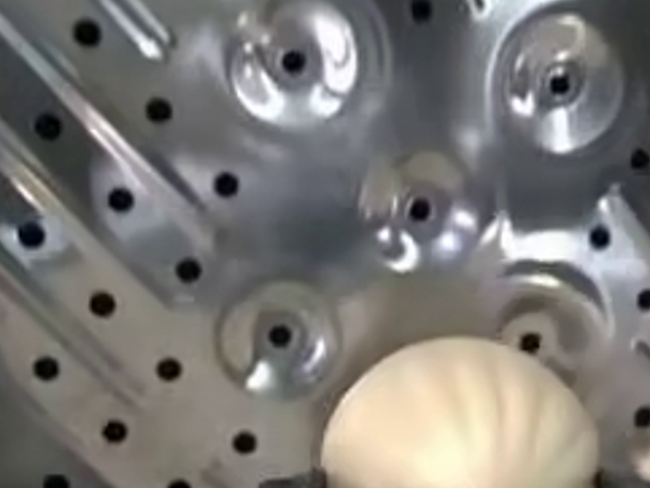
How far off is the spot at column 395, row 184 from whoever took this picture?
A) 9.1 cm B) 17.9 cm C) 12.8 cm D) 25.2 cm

D

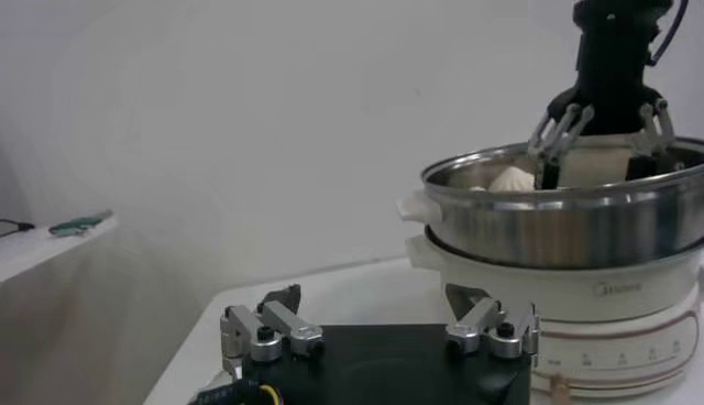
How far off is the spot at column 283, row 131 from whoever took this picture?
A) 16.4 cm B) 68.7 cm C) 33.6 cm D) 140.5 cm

B

